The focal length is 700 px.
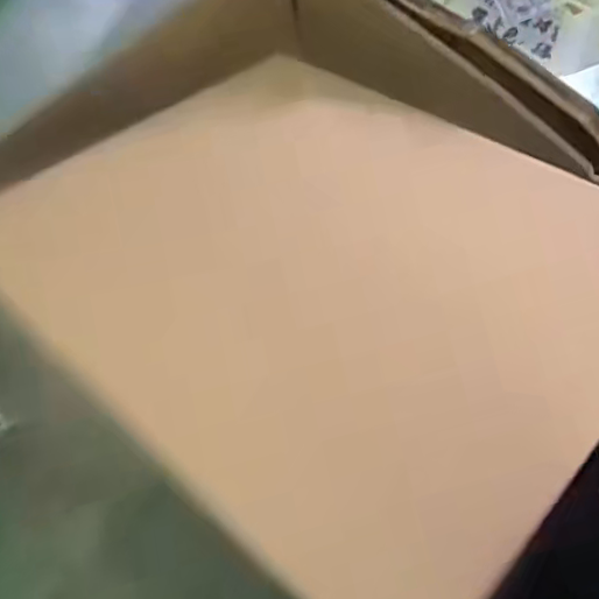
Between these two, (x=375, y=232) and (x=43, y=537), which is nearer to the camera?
(x=375, y=232)

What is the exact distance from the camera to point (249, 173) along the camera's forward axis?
0.640 m

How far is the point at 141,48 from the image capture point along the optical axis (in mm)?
628

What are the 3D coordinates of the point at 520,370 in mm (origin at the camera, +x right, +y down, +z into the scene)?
(187, 60, 581)

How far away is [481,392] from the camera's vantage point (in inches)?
23.76

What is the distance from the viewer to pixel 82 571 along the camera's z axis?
4.544ft

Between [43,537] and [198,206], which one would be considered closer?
[198,206]

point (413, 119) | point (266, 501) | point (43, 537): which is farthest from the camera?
point (43, 537)

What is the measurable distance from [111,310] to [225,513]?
0.672ft

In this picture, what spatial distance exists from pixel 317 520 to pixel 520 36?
506mm

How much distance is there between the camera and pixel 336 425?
657 mm

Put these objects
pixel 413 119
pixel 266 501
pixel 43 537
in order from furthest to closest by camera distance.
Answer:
pixel 43 537 → pixel 266 501 → pixel 413 119

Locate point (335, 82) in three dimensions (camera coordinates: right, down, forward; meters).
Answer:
(0.032, -0.196, 0.617)

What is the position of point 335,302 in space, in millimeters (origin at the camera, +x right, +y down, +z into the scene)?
(34, 2, 653)

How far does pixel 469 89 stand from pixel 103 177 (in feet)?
1.044

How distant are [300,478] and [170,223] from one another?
258 millimetres

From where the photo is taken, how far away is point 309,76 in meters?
0.619

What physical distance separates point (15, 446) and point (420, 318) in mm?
1052

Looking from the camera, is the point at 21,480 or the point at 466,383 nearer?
the point at 466,383

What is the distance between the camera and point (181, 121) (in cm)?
61.8

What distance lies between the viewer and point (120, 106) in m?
0.646

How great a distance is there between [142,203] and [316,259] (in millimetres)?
161

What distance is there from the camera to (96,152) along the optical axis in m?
0.597
